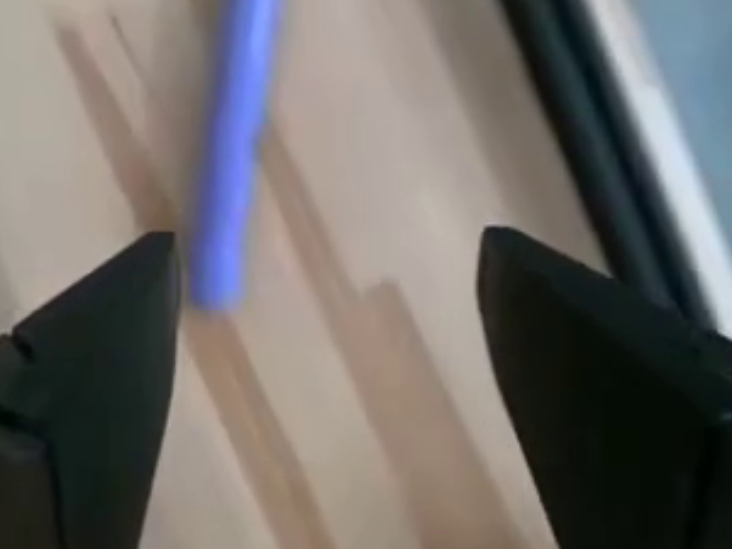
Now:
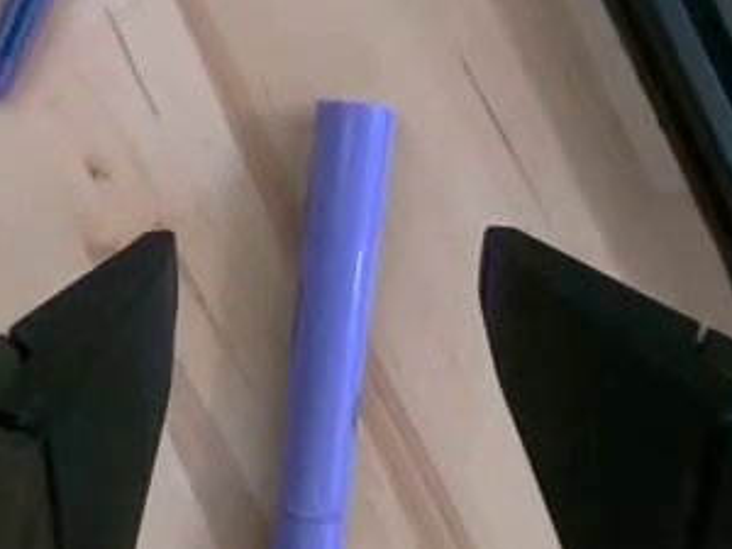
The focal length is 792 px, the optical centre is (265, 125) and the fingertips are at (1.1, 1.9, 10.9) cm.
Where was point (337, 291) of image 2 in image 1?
[243, 68]
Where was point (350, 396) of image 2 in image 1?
[250, 154]
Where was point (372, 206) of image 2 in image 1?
[271, 6]
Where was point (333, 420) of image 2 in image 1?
[237, 174]
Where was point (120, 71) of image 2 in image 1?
out of view
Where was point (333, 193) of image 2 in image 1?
out of view
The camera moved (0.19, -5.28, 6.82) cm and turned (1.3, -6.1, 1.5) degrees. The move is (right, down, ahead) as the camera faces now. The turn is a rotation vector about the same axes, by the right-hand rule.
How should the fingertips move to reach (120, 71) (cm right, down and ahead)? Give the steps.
Match in image 1: out of view, so can't triangulate
Depth ≈ 19.0 cm
Right of the camera = (x - centre x) × depth / focal length = (120 - 265) × 19.0 / 792 = -3.5 cm
Down from the camera = (y - centre y) × depth / focal length = (71 - 125) × 19.0 / 792 = -1.3 cm
From the fingertips = (right, down, depth) - fingertips = (-3.5, -1.3, 19.0) - (1.1, 1.9, 10.9) = (-4.6, -3.2, 8.1) cm
Between the fingers? no
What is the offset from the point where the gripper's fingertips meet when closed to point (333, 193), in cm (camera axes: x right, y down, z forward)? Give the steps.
Match in image 1: out of view, so can't triangulate
Depth ≈ 17.3 cm
Right of the camera = (x - centre x) × depth / focal length = (333 - 265) × 17.3 / 792 = 1.5 cm
Down from the camera = (y - centre y) × depth / focal length = (193 - 125) × 17.3 / 792 = 1.5 cm
From the fingertips = (right, down, depth) - fingertips = (1.5, 1.5, 17.3) - (1.1, 1.9, 10.9) = (0.4, -0.4, 6.4) cm
Between the fingers? no
